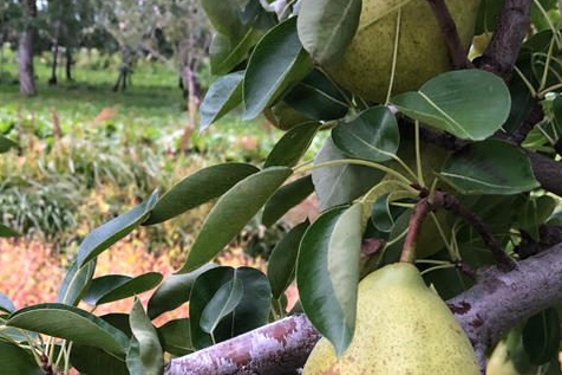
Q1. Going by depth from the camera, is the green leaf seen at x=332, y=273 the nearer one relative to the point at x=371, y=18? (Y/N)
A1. Y.

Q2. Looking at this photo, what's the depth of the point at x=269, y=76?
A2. Approximately 62 cm.

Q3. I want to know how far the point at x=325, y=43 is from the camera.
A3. Approximately 59 cm.

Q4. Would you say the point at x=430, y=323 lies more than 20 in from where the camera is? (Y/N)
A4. Y.

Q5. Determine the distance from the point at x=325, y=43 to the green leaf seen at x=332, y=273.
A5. Approximately 12 cm.

